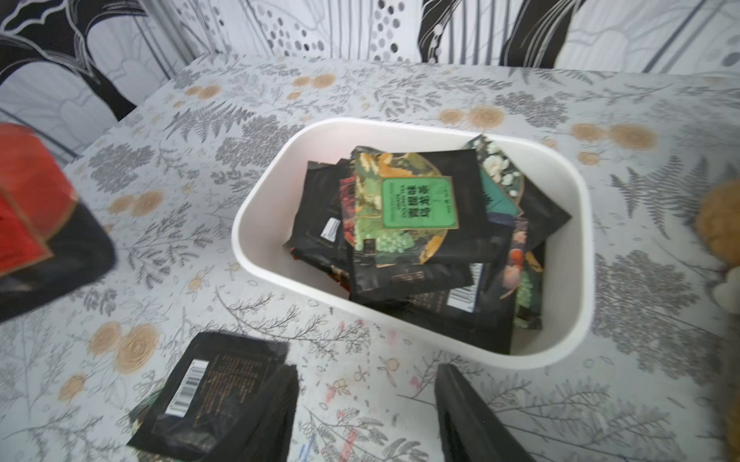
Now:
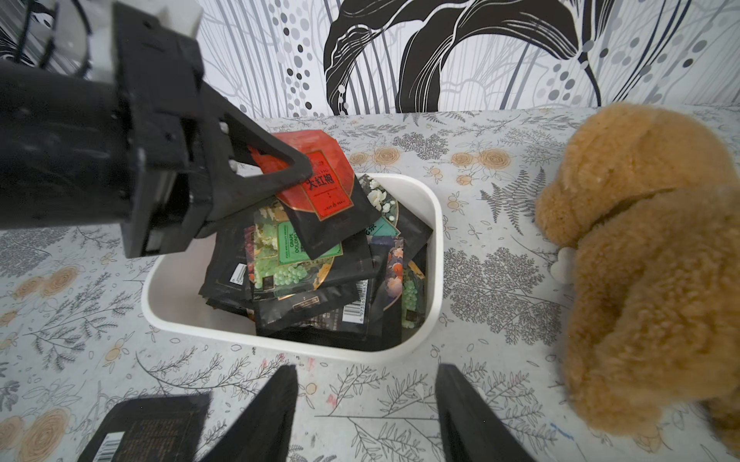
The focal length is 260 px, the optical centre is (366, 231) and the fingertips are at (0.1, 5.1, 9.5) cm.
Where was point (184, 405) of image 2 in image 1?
[263, 350]
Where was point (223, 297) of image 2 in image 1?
[313, 251]
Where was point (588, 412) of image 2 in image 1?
out of view
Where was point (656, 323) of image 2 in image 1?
out of view
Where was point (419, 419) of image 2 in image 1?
[520, 430]
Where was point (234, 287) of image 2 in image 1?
[325, 243]
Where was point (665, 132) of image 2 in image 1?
out of view
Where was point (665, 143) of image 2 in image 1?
out of view
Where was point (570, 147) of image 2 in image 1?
out of view
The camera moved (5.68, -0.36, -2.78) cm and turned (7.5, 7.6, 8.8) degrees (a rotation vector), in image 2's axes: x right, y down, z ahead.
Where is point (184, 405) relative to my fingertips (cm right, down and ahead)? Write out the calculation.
Match in image 1: (263, 350)
Lens distortion: small
With the camera's turn undone = (263, 350) rotated by (-7.5, -7.6, -8.8) degrees = (236, 423)
Disparity in x = 236 − 184 = 52 px
Pixels from centre = 236 − 366 = -130 px
Depth = (focal length × move right − pixels from centre × move ahead) / disparity = (260 × 5.68 − (-130) × (-2.78)) / 52 = (1476.8 − 361.4) / 52 = 1115.4 / 52 = 21.5 cm
Right of the camera ≈ -15.1 cm
Down from the camera ≈ 13.5 cm
Offset = (right, down, depth) − fingertips = (-15.1, 13.5, 21.5) − (0.1, 5.1, 9.5) = (-15.2, 8.4, 12.0) cm
Would the fingertips close on that exact spot? no
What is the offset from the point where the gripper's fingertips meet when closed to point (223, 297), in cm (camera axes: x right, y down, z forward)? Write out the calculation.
Match in image 1: (313, 251)
Lens distortion: small
With the camera's turn undone = (313, 251) rotated by (-7.5, -7.6, -8.8) degrees = (281, 298)
Disparity in x = 281 − 223 = 58 px
Pixels from centre = 281 − 366 = -85 px
Depth = (focal length × move right − pixels from centre × move ahead) / disparity = (260 × 5.68 − (-85) × (-2.78)) / 58 = (1476.8 − 236.3) / 58 = 1240.5 / 58 = 21.4 cm
Right of the camera ≈ -11.8 cm
Down from the camera ≈ 5.1 cm
Offset = (right, down, depth) − fingertips = (-11.8, 5.1, 21.4) − (0.1, 5.1, 9.5) = (-11.9, 0.0, 11.9) cm
Would the fingertips close on that exact spot? no
